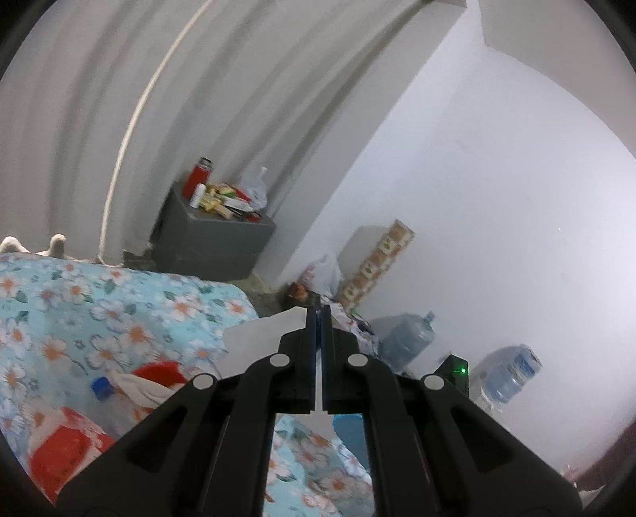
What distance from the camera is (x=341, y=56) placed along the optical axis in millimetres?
1053

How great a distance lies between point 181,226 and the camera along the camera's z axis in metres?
0.868

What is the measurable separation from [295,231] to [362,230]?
1.958 feet

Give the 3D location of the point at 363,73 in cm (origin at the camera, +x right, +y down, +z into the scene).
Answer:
(26.8, -108.7, 117.4)

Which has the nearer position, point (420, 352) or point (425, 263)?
point (420, 352)

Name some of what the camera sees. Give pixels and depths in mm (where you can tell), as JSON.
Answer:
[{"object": "grey cabinet", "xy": [211, 243], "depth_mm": 1000}, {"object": "blue floral cover", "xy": [99, 318]}, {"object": "thin white sheet", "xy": [254, 338]}, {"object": "blue cap", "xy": [101, 388]}, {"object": "blue bin", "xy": [350, 434], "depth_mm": 736}, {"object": "red flask", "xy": [199, 177], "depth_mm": 920}]

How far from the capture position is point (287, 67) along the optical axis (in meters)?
0.958

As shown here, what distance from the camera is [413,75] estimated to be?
1.025 meters

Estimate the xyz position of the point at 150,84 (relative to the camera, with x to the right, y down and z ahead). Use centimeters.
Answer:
(-59.2, -58.9, 54.5)

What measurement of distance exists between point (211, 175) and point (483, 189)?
166.5 cm

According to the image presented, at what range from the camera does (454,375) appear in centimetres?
25.5

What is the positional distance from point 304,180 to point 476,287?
1.297 metres

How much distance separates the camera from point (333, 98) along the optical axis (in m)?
1.282

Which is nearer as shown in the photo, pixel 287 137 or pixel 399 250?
pixel 287 137

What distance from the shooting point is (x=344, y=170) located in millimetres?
1244

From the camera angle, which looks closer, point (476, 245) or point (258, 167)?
point (258, 167)

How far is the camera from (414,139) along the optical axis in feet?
4.728

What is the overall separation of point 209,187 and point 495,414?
6.976 feet
